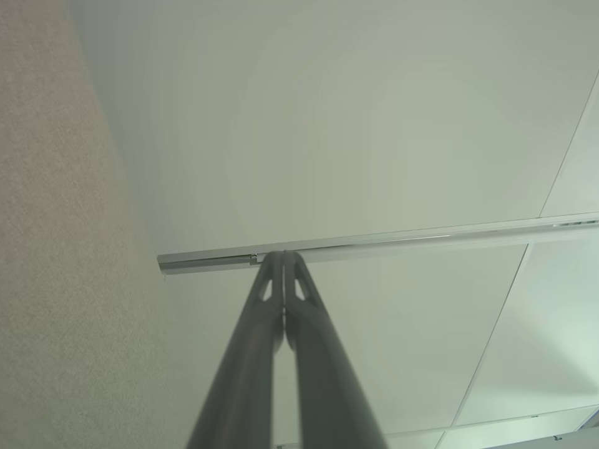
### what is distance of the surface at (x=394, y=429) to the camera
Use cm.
Approximately 123.7 centimeters

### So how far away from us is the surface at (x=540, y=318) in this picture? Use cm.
Approximately 100.0 centimeters

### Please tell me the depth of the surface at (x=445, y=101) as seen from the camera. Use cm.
Approximately 64.6 centimeters

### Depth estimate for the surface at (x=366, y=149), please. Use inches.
Approximately 26.7 inches

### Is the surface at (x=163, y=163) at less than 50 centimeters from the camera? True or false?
False

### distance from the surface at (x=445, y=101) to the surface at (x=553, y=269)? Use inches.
Approximately 25.4 inches

